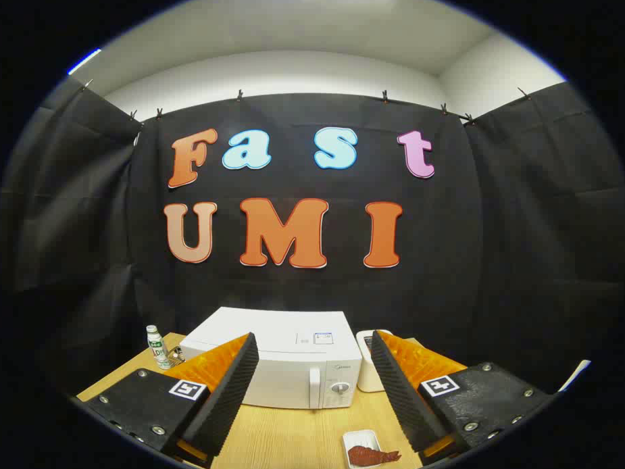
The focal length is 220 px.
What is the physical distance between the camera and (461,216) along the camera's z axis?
2.738 ft

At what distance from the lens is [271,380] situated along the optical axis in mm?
356

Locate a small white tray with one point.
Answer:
(360,441)

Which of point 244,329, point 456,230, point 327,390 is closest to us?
point 327,390

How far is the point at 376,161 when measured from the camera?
0.863m

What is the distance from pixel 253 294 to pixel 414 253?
69.3cm

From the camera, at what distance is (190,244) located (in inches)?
33.88

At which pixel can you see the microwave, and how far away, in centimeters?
(284, 361), 35.2 centimeters

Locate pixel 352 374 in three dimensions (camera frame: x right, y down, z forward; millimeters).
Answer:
(80, 318, 351)

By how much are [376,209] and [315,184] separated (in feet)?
0.873

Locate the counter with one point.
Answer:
(284, 432)

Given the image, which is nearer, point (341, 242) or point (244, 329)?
point (244, 329)

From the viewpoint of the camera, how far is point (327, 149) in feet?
2.819

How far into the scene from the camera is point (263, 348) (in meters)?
0.383

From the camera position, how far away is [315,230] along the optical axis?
84.4 centimetres

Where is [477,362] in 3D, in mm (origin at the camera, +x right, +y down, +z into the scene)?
(858, 740, 699)

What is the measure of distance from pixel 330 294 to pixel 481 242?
0.756 metres

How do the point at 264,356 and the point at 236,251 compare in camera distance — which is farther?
the point at 236,251

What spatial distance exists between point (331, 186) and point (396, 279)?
0.505 m

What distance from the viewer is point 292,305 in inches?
32.88
